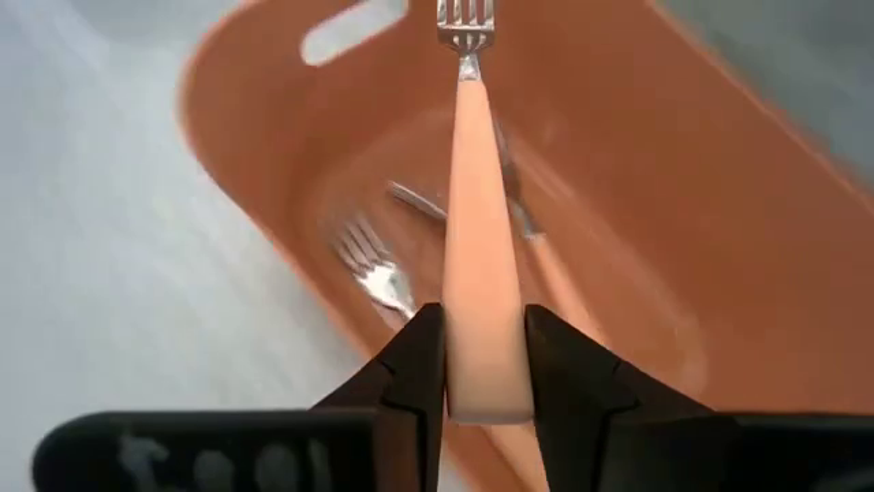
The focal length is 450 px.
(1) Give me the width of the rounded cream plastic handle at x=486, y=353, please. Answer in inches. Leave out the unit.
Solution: 0.7
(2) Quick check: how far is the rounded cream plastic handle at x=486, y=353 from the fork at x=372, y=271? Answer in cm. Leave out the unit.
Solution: 15.3
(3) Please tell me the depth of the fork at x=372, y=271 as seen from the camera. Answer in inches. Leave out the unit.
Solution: 9.4
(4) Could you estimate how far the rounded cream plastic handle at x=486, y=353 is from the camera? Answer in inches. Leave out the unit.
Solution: 3.7
